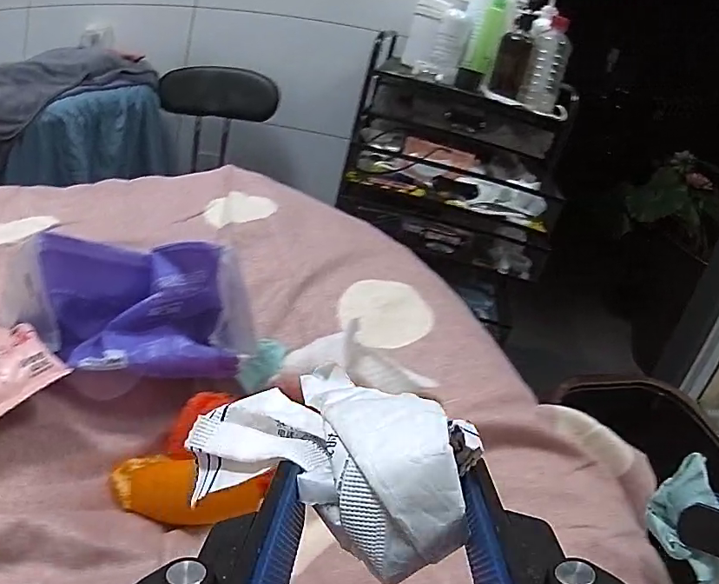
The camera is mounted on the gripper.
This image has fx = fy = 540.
camera range gap the black stool at column 219, row 91 over the trash bin at column 625, row 387:
0.77 meters
camera range gap the orange peel at column 174, row 495 over the crumpled white wrapper at column 382, row 452:
0.11 meters
camera range gap the spot at column 425, row 246 over the purple bag at column 139, row 304:
0.50 meters
camera range gap the spot at column 131, row 9 over the spot at column 64, row 565:
1.09 meters
camera range gap the spot at column 468, row 299 over the spot at column 10, row 415:
0.67 meters
distance between the trash bin at column 625, row 387 and the crumpled white wrapper at column 382, row 452:
0.44 meters
